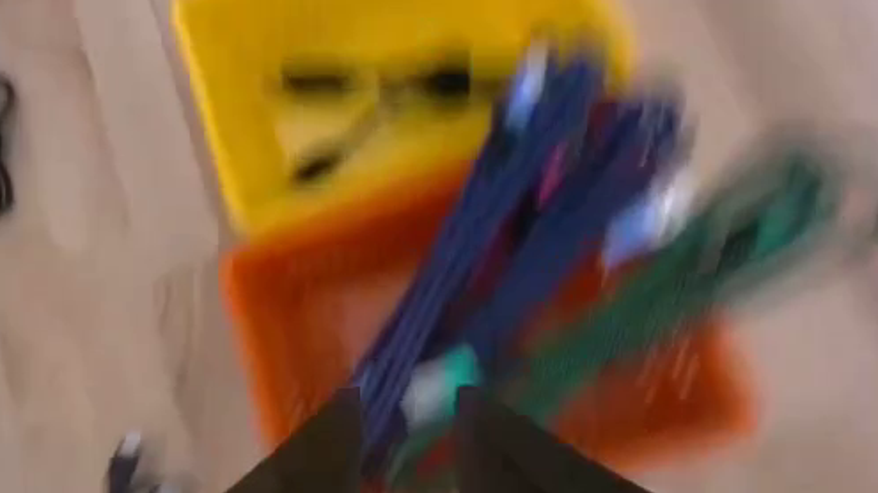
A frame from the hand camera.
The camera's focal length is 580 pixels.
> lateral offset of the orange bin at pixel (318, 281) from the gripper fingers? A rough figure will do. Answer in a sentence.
It comes to 27 mm to the left.
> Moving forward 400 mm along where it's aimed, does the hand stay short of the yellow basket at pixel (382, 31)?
no
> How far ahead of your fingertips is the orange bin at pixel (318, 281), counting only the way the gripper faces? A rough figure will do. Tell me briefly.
Estimated 137 mm.
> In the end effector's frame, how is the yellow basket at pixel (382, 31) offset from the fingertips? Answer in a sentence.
Move the gripper 1 mm to the right, 85 mm up and 211 mm forward.
